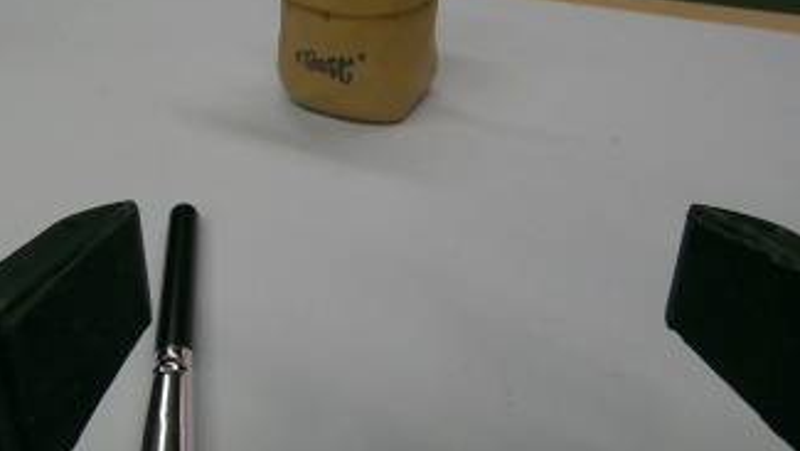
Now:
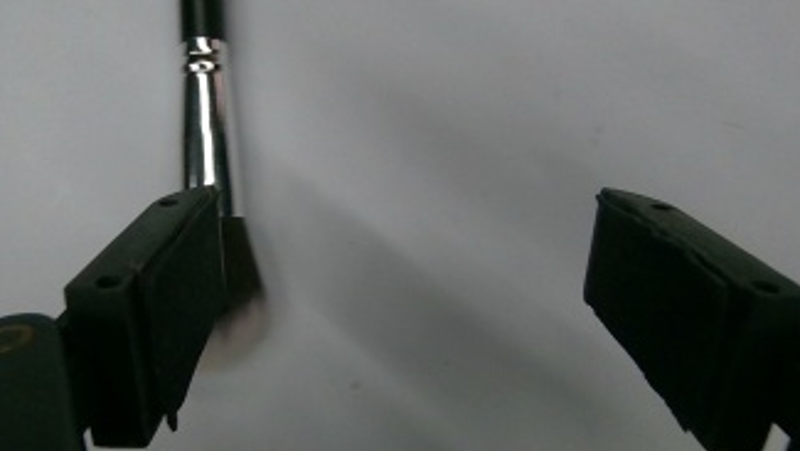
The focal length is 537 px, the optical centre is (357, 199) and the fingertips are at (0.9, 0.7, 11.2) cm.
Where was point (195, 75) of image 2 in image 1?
[163, 375]
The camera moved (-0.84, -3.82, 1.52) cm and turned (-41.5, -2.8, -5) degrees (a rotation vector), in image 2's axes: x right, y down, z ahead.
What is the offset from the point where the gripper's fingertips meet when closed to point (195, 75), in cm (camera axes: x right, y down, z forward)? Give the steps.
In image 1: (163, 375)
Lens distortion: small
With the camera's turn undone = (163, 375) rotated by (41.5, 2.8, 5) degrees = (188, -50)
Shift in y = -50 − 75 = -125 px
Pixels from centre = -50 − 199 = -249 px
Depth = (focal length × move down − pixels from centre × move ahead) ÷ shift = (537 × (-3.82) − (-249) × 1.52) ÷ (-125) = (-2051.34 − (-378.48)) ÷ (-125) = -1672.86 ÷ (-125) = 13.4 cm
Right of the camera = (x − centre x) × depth ÷ focal length = (195 − 357) × 13.4 ÷ 537 = -4.0 cm
Down from the camera = (y − centre y) × depth ÷ focal length = (75 − 199) × 13.4 ÷ 537 = -3.1 cm
From the fingertips = (right, down, depth) − fingertips = (-4.0, -3.1, 13.4) − (0.9, 0.7, 11.2) = (-4.9, -3.8, 2.2) cm
Would the fingertips close on that exact spot? no
